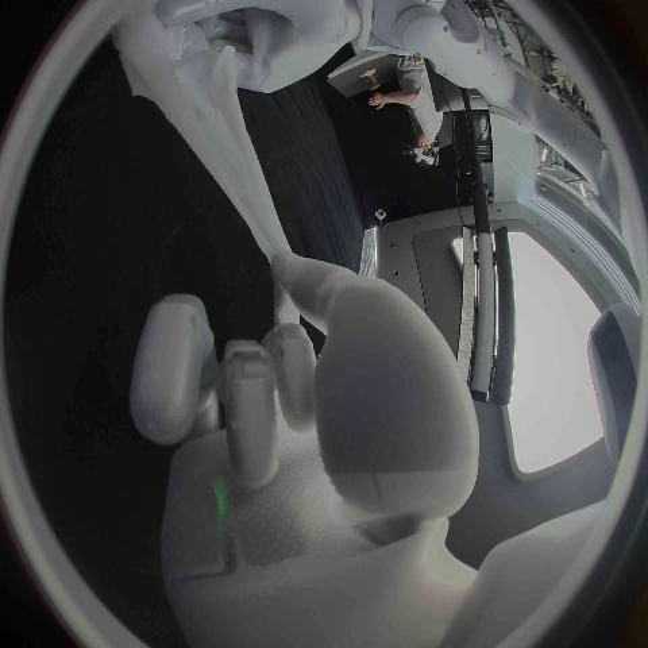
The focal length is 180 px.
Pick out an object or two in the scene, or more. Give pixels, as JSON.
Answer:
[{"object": "mask", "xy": [223, 135]}]

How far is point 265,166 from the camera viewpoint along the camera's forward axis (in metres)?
0.754
